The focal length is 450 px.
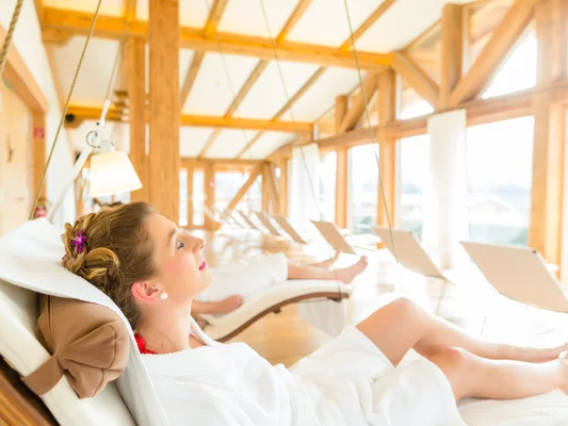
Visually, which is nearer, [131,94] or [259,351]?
[259,351]

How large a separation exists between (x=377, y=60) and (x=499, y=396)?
20.2 feet

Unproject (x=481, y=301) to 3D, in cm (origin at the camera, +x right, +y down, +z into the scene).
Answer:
(165, 74, 374)

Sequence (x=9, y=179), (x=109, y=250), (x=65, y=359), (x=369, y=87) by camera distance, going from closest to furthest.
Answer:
(x=65, y=359)
(x=109, y=250)
(x=9, y=179)
(x=369, y=87)

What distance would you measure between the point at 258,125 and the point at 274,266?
23.1ft

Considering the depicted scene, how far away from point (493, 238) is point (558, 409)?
4.74 m

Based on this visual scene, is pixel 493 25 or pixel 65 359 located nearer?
pixel 65 359

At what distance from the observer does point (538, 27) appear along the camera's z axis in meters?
4.45

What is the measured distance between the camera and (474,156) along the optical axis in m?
5.55

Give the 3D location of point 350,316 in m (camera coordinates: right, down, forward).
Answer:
(0.41, 0.65, 2.81)

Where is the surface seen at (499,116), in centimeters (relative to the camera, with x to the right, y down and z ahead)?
(242, -108, 503)

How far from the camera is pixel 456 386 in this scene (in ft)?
3.85

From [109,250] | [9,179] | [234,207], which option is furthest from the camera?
[234,207]

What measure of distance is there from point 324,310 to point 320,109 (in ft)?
22.6

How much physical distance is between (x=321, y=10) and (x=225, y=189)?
762 centimetres

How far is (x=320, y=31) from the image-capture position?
19.5ft

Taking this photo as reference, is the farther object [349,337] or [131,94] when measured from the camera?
[131,94]

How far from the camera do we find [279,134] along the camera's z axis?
35.0 ft

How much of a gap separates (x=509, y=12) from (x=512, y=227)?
2.35m

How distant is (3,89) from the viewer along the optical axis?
3.50 metres

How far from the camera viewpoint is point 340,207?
8.69 metres

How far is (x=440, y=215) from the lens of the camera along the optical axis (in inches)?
219

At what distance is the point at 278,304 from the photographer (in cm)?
238
